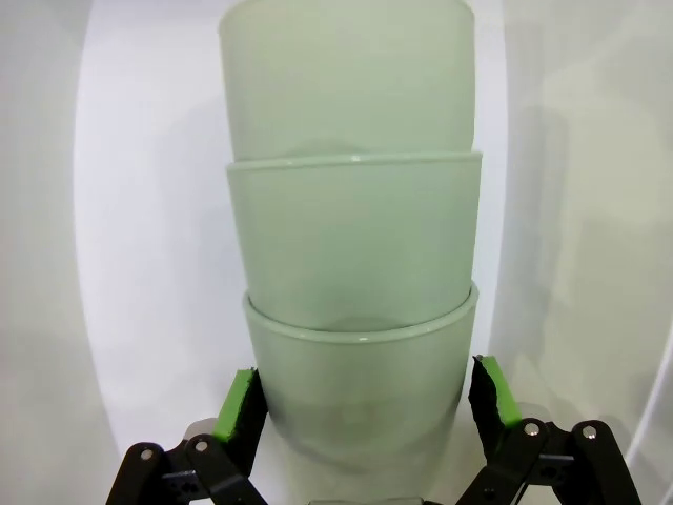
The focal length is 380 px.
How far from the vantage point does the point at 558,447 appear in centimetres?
8.1

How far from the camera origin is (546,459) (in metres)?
0.080

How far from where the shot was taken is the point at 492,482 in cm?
7.2
